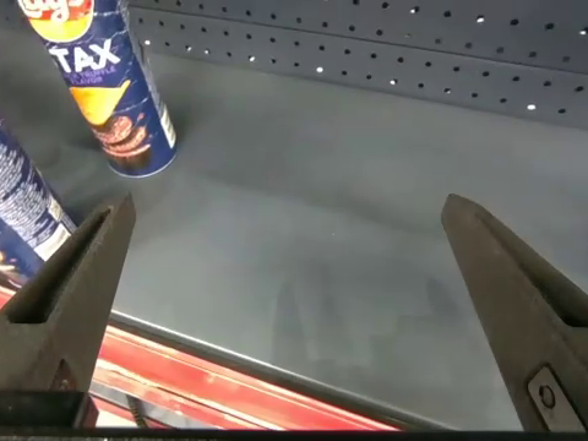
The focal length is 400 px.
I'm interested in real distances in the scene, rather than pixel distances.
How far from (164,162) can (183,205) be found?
0.153 feet

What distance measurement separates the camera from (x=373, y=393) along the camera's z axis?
0.826ft

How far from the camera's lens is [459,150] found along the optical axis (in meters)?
0.370

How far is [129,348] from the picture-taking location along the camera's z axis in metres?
0.272

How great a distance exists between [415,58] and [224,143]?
19.4cm

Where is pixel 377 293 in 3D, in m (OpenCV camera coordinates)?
(0.058, 0.051, 0.288)

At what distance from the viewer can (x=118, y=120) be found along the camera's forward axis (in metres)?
0.281

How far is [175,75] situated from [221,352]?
0.289 meters

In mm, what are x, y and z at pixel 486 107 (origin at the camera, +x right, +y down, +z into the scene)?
(184, -109, 402)

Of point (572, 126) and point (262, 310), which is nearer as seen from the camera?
point (262, 310)

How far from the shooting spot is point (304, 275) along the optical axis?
0.292m

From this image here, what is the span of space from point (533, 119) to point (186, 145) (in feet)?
1.063

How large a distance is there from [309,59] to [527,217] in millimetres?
244

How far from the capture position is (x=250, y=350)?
0.857ft

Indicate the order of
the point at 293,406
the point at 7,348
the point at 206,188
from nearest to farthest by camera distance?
1. the point at 7,348
2. the point at 293,406
3. the point at 206,188

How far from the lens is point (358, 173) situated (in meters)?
0.346

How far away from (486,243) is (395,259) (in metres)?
0.200

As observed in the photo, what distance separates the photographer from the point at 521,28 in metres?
0.342

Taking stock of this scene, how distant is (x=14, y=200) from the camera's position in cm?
20.6

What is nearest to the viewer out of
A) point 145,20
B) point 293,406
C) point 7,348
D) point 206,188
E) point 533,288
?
point 7,348

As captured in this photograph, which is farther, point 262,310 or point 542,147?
point 542,147

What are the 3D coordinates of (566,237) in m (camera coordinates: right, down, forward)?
(0.204, 0.013, 0.320)

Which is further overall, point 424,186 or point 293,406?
point 424,186
